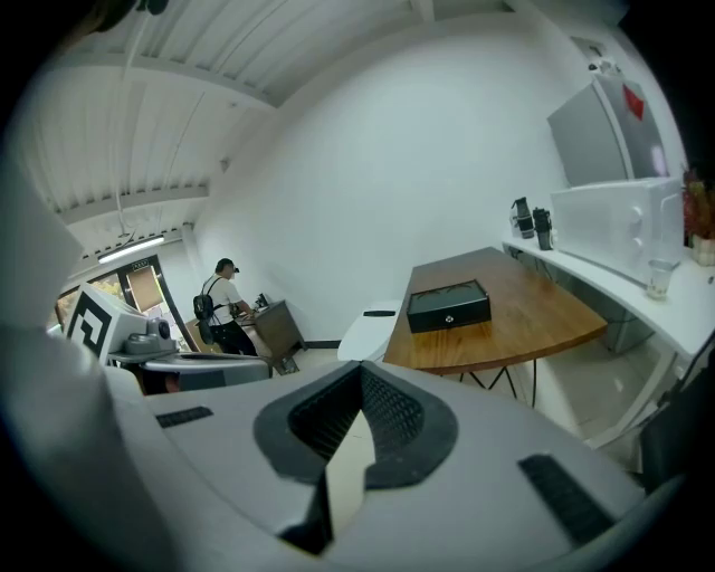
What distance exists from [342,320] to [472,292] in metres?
1.436

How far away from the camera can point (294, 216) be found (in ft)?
4.980

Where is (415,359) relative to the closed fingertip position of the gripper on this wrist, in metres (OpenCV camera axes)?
(0.150, 0.146, 0.295)

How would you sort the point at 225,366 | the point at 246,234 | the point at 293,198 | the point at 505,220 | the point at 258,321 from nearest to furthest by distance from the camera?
the point at 225,366
the point at 505,220
the point at 293,198
the point at 258,321
the point at 246,234

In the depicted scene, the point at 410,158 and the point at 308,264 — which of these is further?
the point at 308,264

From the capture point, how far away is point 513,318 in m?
0.361

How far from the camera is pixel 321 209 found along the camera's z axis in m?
1.393

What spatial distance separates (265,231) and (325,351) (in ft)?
5.153

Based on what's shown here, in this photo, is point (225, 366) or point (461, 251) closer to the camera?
point (225, 366)

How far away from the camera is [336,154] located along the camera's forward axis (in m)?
1.167

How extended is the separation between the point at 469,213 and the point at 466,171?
289mm

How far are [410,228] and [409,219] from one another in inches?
2.59

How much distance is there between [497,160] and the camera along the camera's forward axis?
2.553 feet

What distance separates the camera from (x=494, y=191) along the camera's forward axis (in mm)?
867

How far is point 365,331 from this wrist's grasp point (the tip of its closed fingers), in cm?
108.2

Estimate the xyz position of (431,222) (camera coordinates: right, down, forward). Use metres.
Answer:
(0.512, -0.419, 1.112)

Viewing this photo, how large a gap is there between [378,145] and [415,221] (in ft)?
2.077

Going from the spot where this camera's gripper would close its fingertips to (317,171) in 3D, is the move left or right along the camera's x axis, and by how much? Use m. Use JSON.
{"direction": "left", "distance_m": 0.350}

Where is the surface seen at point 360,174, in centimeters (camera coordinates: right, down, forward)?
(0.5, -82.1, 116.9)

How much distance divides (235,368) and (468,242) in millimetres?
1334

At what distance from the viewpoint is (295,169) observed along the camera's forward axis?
4.391 feet

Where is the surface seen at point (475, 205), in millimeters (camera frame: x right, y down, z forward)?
(780, -519, 953)

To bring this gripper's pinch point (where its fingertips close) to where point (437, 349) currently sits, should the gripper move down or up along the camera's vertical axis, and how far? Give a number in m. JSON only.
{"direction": "down", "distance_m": 0.124}

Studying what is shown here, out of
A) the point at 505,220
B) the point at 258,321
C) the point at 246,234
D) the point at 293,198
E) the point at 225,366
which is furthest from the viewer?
the point at 246,234

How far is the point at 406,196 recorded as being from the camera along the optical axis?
3.645 ft

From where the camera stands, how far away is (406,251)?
1258 mm

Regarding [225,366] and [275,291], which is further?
[275,291]
